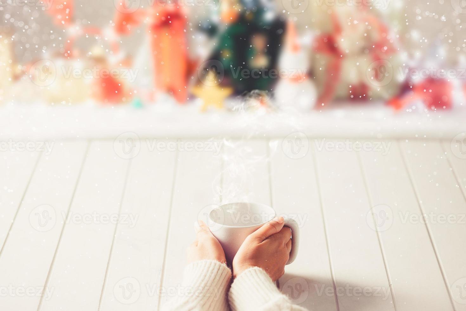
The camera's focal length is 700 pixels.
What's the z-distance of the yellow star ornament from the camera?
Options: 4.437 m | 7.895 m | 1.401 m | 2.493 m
1.401 m
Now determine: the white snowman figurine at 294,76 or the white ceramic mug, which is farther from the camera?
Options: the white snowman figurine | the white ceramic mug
the white snowman figurine
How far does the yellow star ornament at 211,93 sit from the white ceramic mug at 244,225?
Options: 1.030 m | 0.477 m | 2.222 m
0.477 m
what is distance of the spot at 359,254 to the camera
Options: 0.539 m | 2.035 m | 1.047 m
1.047 m
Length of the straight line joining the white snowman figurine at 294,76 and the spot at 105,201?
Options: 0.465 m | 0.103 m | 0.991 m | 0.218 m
0.465 m
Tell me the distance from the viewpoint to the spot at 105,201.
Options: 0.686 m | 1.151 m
1.151 m
